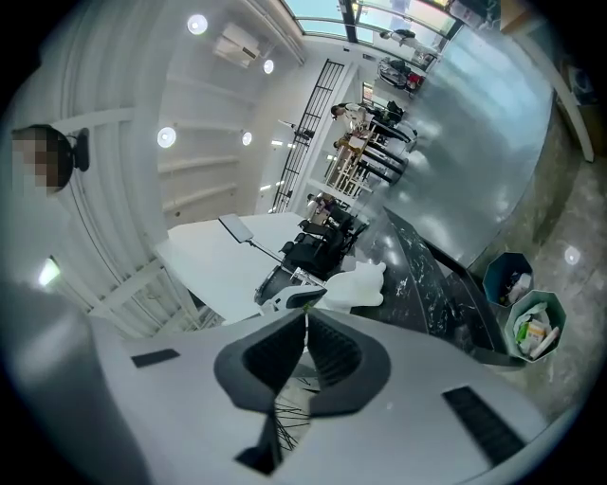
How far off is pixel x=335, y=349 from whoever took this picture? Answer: It's 7.1 centimetres away.
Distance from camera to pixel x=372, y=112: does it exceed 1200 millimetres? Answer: Yes
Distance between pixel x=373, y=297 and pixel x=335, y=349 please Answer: 20.8 centimetres
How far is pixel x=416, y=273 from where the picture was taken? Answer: I'd say 20.4 centimetres.
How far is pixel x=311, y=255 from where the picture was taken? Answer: I'd say 229.2 centimetres.
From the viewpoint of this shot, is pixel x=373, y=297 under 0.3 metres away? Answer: Yes
